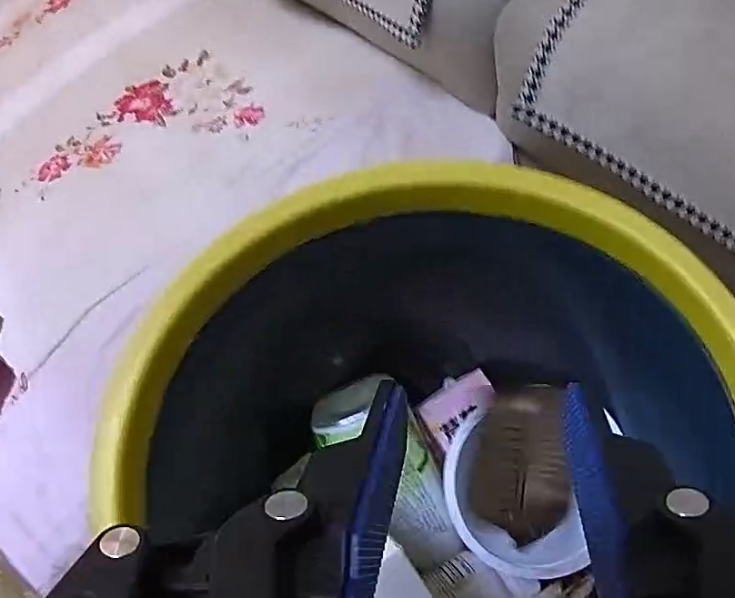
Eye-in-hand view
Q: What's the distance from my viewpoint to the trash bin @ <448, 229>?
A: 216 millimeters
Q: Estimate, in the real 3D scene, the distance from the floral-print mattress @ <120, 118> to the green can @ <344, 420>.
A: 911 millimeters
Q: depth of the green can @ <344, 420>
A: 269 millimeters
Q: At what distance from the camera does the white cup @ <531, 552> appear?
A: 244 millimeters
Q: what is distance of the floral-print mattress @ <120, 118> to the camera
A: 950 millimeters
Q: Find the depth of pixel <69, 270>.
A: 799 millimeters
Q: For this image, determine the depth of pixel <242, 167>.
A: 848 millimeters
